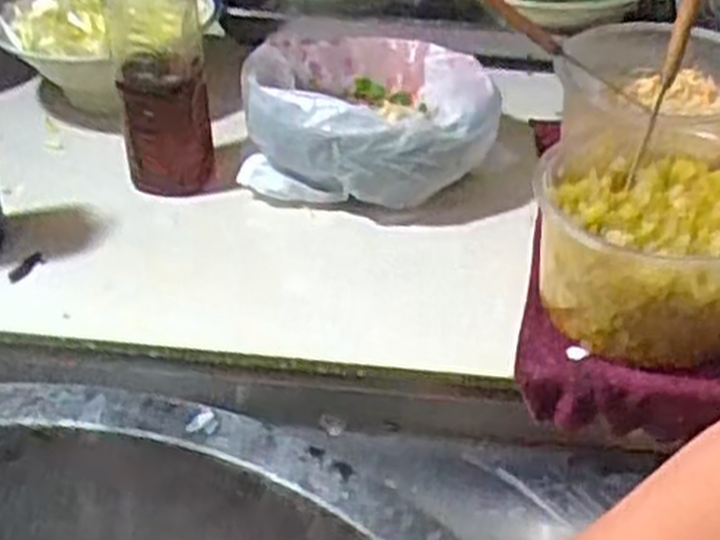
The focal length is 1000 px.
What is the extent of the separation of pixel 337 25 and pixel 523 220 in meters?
0.333

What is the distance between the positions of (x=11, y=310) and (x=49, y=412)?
0.152 metres

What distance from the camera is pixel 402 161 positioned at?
0.702 meters

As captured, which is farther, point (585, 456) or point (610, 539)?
point (585, 456)

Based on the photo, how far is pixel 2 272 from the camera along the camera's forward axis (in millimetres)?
692

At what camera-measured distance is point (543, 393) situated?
597 millimetres

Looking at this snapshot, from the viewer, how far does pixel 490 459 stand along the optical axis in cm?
62.8

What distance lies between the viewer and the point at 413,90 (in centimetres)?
82.1

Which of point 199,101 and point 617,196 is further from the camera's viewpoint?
point 199,101

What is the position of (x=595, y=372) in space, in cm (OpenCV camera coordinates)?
(14.2, 6.2, 59.8)

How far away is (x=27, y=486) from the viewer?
0.580m

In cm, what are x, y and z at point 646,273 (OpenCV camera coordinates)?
(15.9, 0.2, 54.9)

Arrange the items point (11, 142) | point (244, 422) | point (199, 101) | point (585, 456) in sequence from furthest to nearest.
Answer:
point (11, 142) > point (199, 101) > point (585, 456) > point (244, 422)

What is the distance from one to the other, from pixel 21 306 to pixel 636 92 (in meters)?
0.515

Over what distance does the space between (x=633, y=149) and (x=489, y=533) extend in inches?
10.80

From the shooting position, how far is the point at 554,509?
59.8cm

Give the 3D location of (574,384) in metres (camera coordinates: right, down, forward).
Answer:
(0.129, 0.069, 0.596)

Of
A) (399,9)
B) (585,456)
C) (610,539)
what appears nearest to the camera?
(610,539)

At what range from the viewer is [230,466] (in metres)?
0.550

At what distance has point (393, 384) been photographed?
0.628 m

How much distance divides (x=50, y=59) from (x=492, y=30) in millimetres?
383

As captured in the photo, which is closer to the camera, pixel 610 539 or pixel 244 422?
pixel 610 539

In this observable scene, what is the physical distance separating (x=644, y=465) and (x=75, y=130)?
1.709 ft
